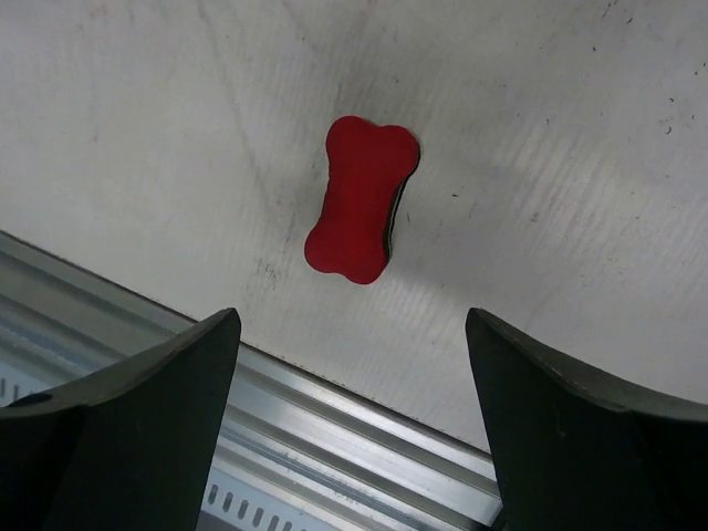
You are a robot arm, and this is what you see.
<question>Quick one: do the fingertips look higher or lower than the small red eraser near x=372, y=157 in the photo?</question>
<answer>lower</answer>
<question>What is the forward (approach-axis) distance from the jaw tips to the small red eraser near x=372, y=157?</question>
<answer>72 mm</answer>
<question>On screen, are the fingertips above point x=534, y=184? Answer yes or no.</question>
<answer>no</answer>
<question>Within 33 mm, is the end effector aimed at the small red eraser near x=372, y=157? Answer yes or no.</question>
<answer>yes</answer>
